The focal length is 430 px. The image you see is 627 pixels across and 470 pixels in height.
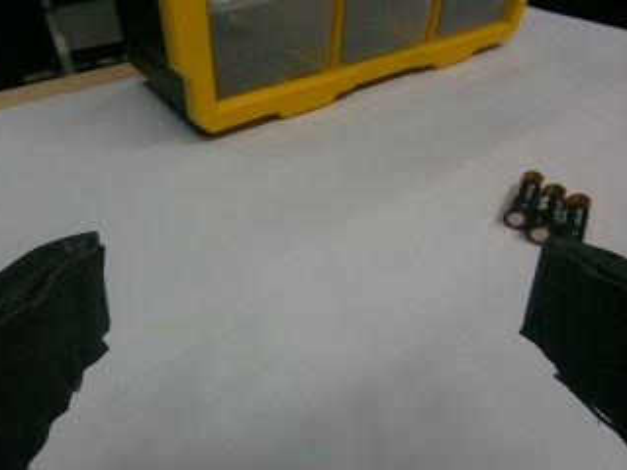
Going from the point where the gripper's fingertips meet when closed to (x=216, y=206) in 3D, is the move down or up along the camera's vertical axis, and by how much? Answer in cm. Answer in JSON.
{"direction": "up", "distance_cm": 2.6}

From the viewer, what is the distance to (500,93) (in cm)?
41.0

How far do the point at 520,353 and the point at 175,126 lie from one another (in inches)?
11.19

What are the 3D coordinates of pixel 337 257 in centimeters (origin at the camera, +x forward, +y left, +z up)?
(23.8, -1.3, -1.2)

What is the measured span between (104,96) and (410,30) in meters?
0.290

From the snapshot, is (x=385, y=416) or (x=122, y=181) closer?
(x=385, y=416)

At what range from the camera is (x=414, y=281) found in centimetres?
22.9

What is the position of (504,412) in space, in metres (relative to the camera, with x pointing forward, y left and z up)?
(0.179, -0.077, -0.072)

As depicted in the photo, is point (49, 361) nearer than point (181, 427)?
Yes

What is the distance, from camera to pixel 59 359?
6.9cm

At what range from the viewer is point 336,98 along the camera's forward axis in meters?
0.385

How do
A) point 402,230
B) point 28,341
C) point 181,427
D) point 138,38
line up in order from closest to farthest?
point 28,341 < point 181,427 < point 402,230 < point 138,38

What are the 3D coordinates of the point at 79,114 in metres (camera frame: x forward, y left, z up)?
(0.342, 0.198, 0.102)

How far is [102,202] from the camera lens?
0.856 feet

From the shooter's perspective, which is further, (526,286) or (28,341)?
(526,286)

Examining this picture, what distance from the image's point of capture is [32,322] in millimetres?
62

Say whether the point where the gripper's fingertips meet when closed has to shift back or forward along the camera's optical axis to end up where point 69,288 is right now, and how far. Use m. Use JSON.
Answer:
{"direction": "back", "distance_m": 0.042}

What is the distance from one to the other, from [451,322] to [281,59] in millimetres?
237

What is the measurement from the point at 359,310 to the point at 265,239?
0.228ft

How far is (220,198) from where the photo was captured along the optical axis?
270mm

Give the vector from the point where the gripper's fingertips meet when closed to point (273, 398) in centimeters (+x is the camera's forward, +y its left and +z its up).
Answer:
(6.1, 1.6, -6.0)

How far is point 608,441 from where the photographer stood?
0.571ft

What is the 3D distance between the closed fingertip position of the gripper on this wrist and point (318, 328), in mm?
96

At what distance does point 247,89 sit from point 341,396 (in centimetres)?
24.4

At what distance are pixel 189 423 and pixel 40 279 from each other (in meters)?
0.119

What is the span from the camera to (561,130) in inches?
14.20

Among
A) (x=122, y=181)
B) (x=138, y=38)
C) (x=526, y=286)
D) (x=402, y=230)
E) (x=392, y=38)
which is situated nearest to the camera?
(x=526, y=286)
